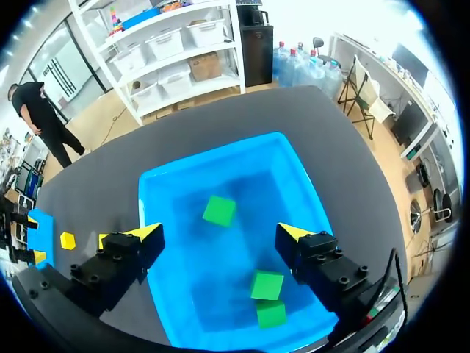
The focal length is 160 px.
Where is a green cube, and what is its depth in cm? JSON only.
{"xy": [219, 211], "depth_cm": 16.6}
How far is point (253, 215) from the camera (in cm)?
18.9
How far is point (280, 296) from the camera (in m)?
0.135
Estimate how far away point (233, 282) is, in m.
0.153
